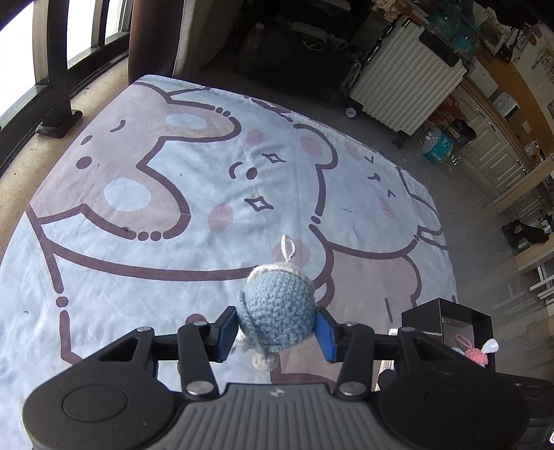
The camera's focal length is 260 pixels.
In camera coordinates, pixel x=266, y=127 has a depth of 0.406 metres.
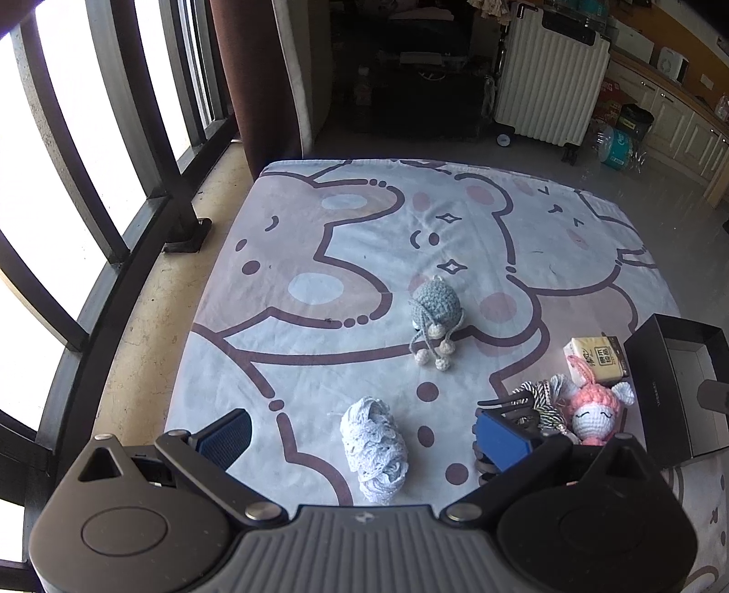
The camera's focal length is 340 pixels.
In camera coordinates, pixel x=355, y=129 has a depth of 0.948 metres.
